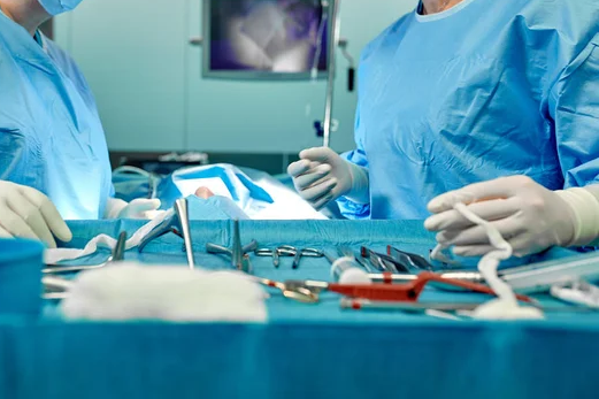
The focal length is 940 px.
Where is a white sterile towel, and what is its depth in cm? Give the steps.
Location: (163, 294)
Edges: (69, 292), (265, 297)
Size in the image = √((265 - 69)² + (297 - 292)²) = 196 px
Physical size ≈ 16.3 cm
Depth = focal length × physical size / size in the image = 940 × 16.3 / 196 = 78.2 cm
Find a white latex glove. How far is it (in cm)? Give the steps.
Location: (506, 215)
Edges: (427, 219), (575, 216)
Size in the image = √((575 - 427)² + (219 - 216)²) = 148 px
Physical size ≈ 17.2 cm
Depth = focal length × physical size / size in the image = 940 × 17.2 / 148 = 109.2 cm
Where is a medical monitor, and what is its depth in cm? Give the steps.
Location: (266, 36)
Edges: (204, 36), (328, 35)
Size in the image = √((328 - 204)² + (36 - 35)²) = 124 px
Physical size ≈ 40.6 cm
Depth = focal length × physical size / size in the image = 940 × 40.6 / 124 = 307.8 cm
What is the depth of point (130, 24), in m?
3.150
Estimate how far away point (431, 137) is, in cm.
144.0
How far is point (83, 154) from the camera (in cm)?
160.7
